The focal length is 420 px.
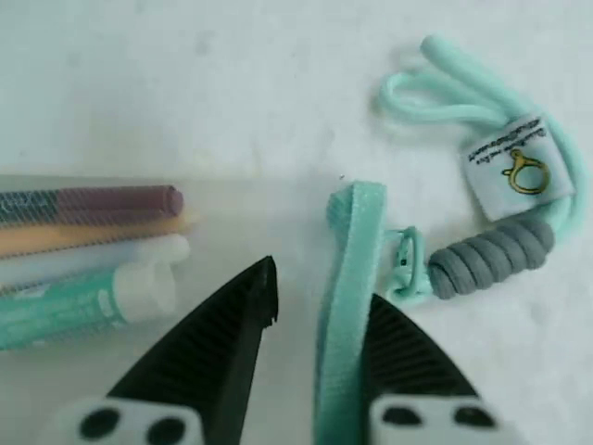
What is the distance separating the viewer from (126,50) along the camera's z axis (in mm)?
169

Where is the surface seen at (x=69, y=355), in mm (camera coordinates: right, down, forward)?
(-85, 48, 151)

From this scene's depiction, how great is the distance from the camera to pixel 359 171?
0.505ft

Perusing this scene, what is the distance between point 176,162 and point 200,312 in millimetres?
70

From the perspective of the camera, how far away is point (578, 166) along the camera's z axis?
147 mm

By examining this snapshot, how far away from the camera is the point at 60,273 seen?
0.15 meters

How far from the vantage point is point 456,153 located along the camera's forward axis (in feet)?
0.50

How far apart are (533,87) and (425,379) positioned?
0.395 ft

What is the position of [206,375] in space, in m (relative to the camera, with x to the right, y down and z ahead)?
(-0.022, 0.034, 0.094)

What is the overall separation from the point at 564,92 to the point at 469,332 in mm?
94

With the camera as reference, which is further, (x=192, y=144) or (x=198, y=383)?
(x=192, y=144)

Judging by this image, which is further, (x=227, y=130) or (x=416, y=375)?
(x=227, y=130)

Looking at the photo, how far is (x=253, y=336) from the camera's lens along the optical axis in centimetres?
11.6

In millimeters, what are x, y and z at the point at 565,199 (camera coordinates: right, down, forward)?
(90, -8, 144)

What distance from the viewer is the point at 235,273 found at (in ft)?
0.50

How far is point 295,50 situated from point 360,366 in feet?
0.40

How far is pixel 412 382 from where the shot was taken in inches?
3.49

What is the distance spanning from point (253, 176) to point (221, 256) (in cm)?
3.2

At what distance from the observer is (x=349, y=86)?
160mm

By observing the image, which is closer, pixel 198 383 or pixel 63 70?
pixel 198 383

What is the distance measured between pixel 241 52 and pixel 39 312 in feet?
0.38
